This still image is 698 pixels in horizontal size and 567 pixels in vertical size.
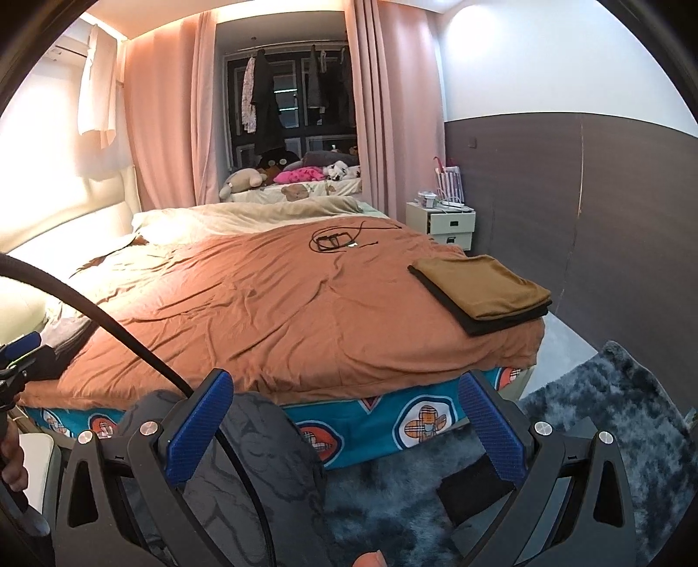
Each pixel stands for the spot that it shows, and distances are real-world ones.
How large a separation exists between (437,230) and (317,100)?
65.97 inches

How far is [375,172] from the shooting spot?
2.087 meters

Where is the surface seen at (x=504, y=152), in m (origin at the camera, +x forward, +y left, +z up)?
(1.414, -1.008, 0.930)

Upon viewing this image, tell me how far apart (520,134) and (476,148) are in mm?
439

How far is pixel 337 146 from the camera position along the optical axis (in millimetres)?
2687

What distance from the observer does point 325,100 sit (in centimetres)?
215.0

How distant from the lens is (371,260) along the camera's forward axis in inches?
34.88

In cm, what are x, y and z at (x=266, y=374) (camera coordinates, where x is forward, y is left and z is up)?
(45.9, 14.5, -13.8)

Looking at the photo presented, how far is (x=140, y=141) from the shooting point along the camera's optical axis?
1.433 metres

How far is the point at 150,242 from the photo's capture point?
4.077 feet

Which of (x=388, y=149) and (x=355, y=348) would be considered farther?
(x=388, y=149)

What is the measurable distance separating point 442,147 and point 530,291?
1916 millimetres

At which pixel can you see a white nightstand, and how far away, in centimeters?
[441,221], 193.4 centimeters

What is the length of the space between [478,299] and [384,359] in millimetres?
259

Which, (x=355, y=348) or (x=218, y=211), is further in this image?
(x=218, y=211)

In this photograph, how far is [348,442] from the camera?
52.2cm

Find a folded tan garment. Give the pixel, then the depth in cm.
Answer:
[484,286], 61.8 cm

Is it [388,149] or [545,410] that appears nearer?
[545,410]

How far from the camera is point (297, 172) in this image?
6.930 feet

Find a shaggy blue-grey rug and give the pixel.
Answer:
(601, 415)
